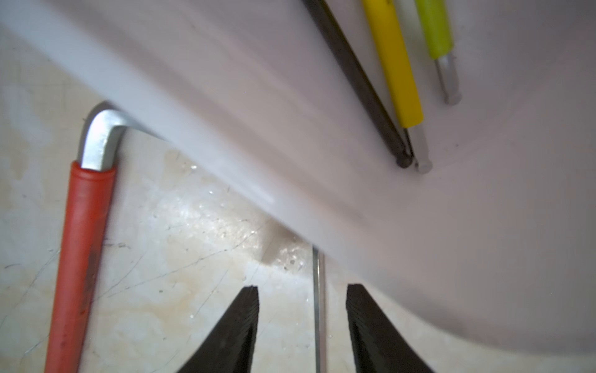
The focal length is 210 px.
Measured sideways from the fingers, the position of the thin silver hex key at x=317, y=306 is 1.0 cm right.
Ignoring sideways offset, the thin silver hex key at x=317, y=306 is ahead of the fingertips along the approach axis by 1.5 cm.
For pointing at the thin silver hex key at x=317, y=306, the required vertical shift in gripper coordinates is down.
